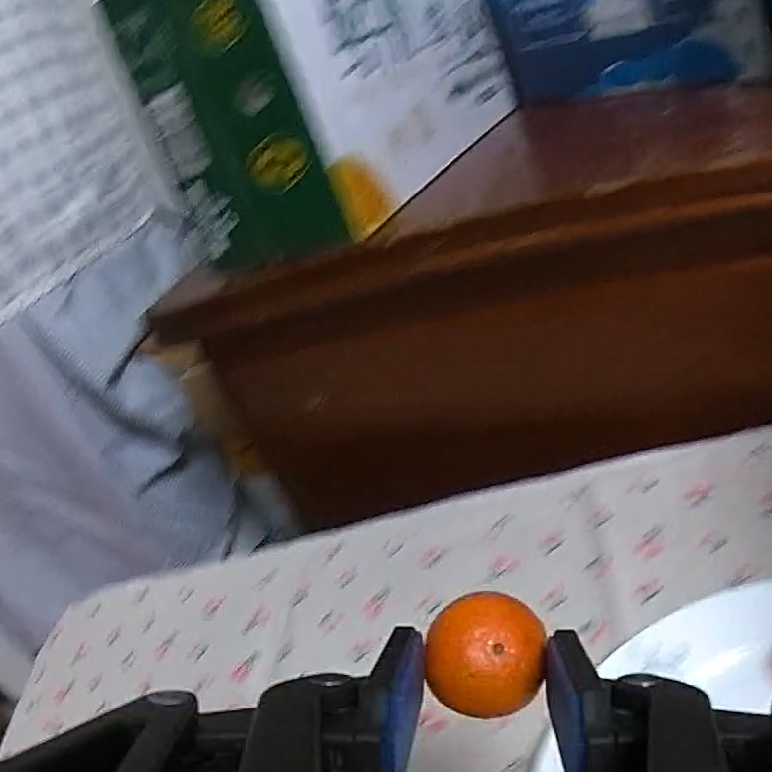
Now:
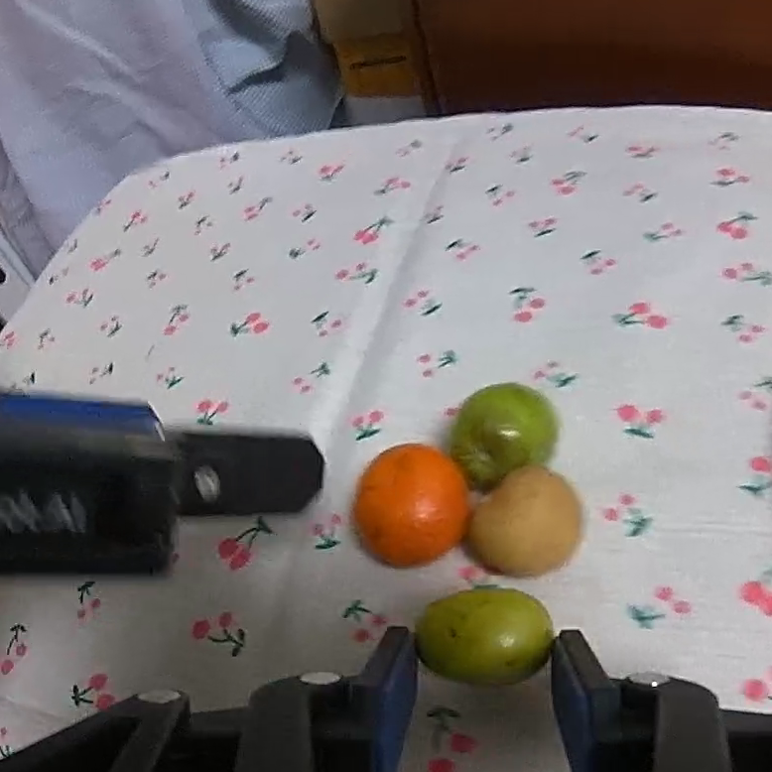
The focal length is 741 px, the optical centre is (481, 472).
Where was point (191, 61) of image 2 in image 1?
[101, 474]
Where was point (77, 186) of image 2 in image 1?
[35, 580]
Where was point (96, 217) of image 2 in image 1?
[52, 649]
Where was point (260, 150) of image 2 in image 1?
[162, 585]
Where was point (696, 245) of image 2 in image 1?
hidden
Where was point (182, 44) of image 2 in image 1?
[90, 460]
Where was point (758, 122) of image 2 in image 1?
[529, 496]
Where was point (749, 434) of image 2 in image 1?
out of view
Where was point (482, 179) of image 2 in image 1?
[318, 608]
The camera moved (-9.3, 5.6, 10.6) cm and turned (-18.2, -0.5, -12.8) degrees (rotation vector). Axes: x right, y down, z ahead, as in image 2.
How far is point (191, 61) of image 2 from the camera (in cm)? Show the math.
Match in image 1: (101, 474)
Lens distortion: too large to triangulate
Depth: about 50.2 cm
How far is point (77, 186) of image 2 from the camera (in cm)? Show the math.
Match in image 1: (35, 580)
Lens distortion: too large to triangulate
Depth: about 57.2 cm
